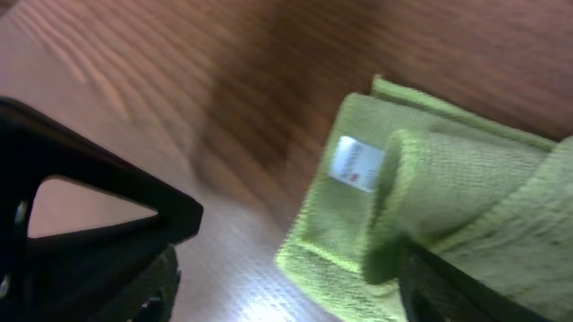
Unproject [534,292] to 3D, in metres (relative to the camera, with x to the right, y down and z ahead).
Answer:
(0.103, 0.055, 0.119)

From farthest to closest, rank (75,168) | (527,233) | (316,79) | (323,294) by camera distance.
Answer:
(316,79) > (323,294) > (527,233) > (75,168)

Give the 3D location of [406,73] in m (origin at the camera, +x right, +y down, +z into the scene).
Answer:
(0.062, -0.044, 0.147)

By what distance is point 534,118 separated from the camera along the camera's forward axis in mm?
126

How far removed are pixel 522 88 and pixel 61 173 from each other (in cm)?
17.8

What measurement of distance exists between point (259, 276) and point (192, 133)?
0.327 ft

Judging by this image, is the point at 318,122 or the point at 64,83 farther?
the point at 64,83

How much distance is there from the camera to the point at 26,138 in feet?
0.228

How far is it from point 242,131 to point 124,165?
9.0 cm

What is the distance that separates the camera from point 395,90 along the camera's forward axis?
0.451 ft

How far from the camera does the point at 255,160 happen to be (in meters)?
0.174

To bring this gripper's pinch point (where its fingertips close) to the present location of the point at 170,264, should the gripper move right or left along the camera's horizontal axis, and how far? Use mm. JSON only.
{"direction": "left", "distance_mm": 35}

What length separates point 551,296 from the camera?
117 mm

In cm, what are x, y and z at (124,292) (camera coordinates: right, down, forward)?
(-3.6, 3.0, 6.5)

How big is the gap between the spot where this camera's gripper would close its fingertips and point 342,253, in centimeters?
5.2

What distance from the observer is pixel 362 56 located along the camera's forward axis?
0.510 ft

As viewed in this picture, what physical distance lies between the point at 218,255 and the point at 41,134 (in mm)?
126

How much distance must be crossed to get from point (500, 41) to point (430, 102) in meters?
0.041

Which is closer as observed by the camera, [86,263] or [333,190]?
[86,263]

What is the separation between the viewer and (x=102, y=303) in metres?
0.059

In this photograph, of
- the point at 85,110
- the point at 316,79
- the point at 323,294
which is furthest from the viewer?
the point at 85,110

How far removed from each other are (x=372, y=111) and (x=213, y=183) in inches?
4.14

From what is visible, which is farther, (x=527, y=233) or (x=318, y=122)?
(x=318, y=122)

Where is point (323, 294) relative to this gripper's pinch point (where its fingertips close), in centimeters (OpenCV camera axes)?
(2.0, 3.2, 4.8)

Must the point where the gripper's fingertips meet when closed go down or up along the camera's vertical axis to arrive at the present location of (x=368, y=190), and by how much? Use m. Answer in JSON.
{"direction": "up", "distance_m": 0.020}

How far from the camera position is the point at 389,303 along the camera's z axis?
0.444 ft

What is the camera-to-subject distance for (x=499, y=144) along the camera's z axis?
4.99 inches
